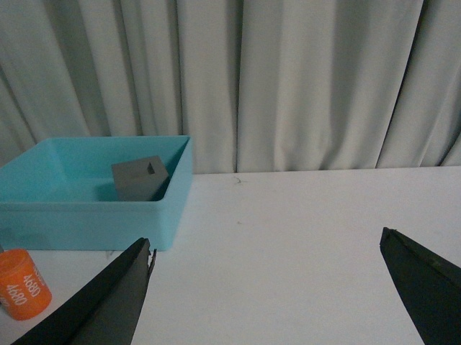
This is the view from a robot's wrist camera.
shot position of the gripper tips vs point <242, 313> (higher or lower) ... higher
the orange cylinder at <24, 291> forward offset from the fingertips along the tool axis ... 14.8 cm
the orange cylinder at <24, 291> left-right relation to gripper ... left
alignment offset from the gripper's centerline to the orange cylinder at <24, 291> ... left by 25.5 cm; down by 22.1 cm
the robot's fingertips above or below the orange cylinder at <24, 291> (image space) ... above
